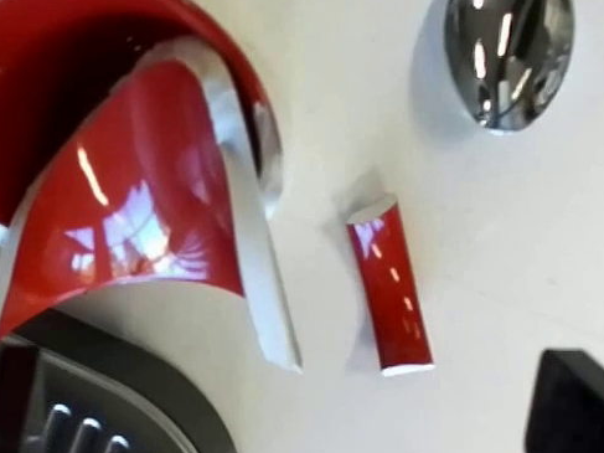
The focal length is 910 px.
(1) Is the curved shard at x=125, y=195 less than 50 centimeters away from where the picture was taken?
A: No B: Yes
Solution: B
(2) What is the distance between the spot at x=239, y=430 and the curved shard at x=125, y=195, measured point to point?
A: 28.2 centimeters B: 2.8 centimeters C: 13.1 centimeters D: 6.0 centimeters
Solution: C
(3) Estimate the camera's range to the spot at x=522, y=271.
A: 30.6 centimeters B: 17.0 centimeters C: 5.3 centimeters D: 9.5 centimeters
Solution: A
(4) For this image, determine the depth of the spot at x=485, y=117.
A: 14.7 centimeters B: 102.1 centimeters C: 28.0 centimeters D: 53.5 centimeters
Solution: C
